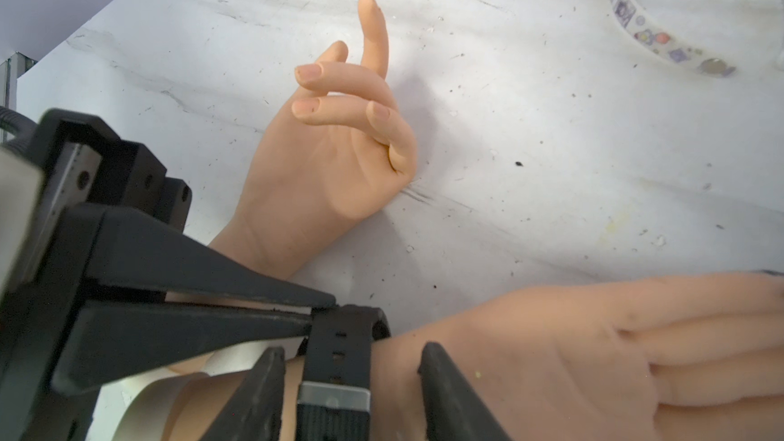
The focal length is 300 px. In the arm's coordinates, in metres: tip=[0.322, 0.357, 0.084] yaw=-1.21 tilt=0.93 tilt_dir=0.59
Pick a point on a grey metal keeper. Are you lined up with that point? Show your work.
Grey metal keeper: at (334, 397)
Where the gripper would land if lowered straight down: (351, 363)
Offset right in the picture ≈ -0.003 m
Offset up in the picture ≈ -0.007 m
Picture right, in the arm's axes = (cos(yaw), sin(yaw)) = (cos(-1.21), sin(-1.21)) = (0.353, -0.936)
Picture up, in the arm's axes = (-sin(yaw), cos(yaw)) = (0.936, 0.353)
Move = offset right · picture right + offset up · picture up = -0.003 · (0.353, -0.936) + (-0.007) · (0.936, 0.353) = (-0.008, 0.000) m
New position = tip + move = (0.322, 0.357) + (-0.008, 0.000) = (0.314, 0.357) m
Length of the move = √((-0.008)² + 0.000²) = 0.008 m
Lined up (within 0.02 m)? 0.008 < 0.02, so yes
